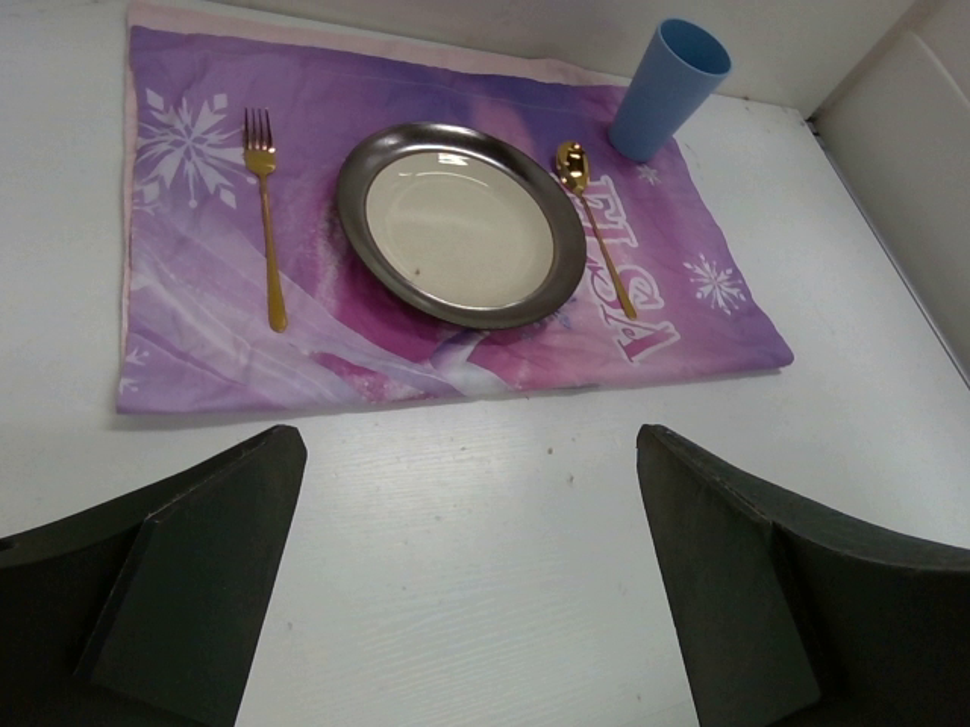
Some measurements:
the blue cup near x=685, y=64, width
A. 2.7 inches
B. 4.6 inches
A

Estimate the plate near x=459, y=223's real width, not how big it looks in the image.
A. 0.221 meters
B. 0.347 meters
A

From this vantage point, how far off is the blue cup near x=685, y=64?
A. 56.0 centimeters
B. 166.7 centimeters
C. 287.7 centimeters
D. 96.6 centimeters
A

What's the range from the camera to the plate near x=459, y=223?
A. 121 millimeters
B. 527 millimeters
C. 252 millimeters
B

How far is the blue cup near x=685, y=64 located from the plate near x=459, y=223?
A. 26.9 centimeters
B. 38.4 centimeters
A

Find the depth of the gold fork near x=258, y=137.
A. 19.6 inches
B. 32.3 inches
A

